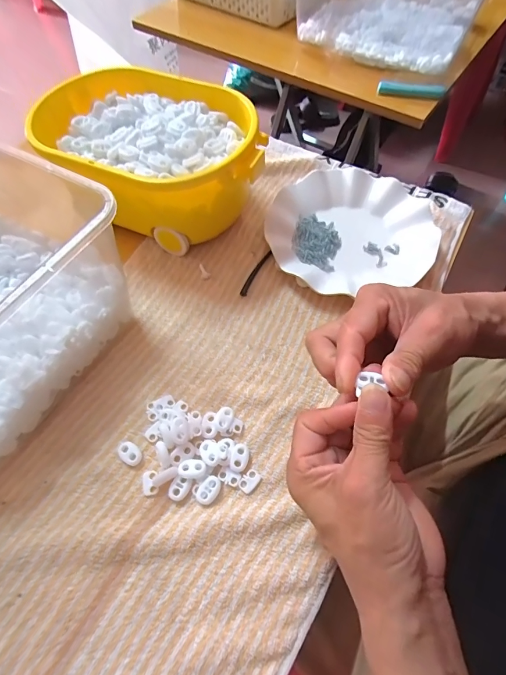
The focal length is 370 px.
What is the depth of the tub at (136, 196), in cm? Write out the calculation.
Edge pixels: (33, 105), (240, 214)
True size ≈ 26.1 cm
Size in the image = √((240 − 33)² + (214 − 105)²) = 234 px
Distance from the camera = focal length × true size / size in the image = 370 × 26.1 / 234 = 41.3 cm
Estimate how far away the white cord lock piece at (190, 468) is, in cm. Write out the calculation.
Edge pixels: (177, 469), (206, 469)
True size ≈ 2.4 cm
Size in the image = 206 − 177 = 29 px
Distance from the camera = focal length × true size / size in the image = 370 × 2.4 / 29 = 30.6 cm
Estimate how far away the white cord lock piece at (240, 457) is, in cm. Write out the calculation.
Edge pixels: (242, 443), (236, 472)
True size ≈ 2.4 cm
Size in the image = √((242 − 236)² + (472 − 443)²) = 30 px
Distance from the camera = focal length × true size / size in the image = 370 × 2.4 / 30 = 29.6 cm
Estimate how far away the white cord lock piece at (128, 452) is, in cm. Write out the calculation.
Edge pixels: (129, 441), (129, 466)
True size ≈ 2.1 cm
Size in the image = 466 − 441 = 25 px
Distance from the camera = focal length × true size / size in the image = 370 × 2.1 / 25 = 31.1 cm
